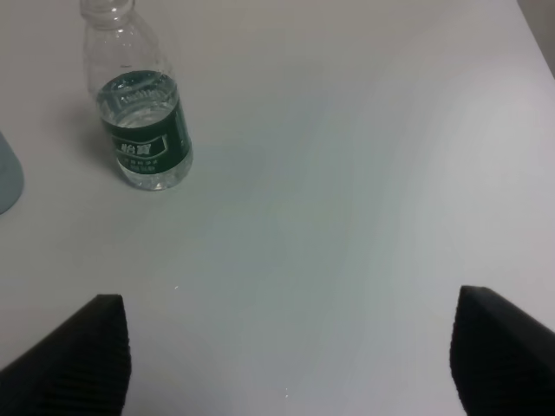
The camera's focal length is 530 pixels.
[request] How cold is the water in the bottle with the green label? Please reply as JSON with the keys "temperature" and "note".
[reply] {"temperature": null, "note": "I can't tell the temperature from a photo."}
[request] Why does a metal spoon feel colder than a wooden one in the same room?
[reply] Metal conducts heat away from your hand faster than wood does.
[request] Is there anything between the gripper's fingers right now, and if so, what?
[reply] Nothing, it's empty
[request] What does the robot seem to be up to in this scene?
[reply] It may be getting ready to handle something on the table, but the exact task isn't clear.
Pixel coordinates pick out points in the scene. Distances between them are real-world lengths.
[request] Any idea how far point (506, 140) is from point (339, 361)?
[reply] about 26.0 centimeters
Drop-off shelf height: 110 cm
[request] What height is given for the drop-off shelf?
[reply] 110 cm
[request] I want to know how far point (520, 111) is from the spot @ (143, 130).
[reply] about 34.6 centimeters
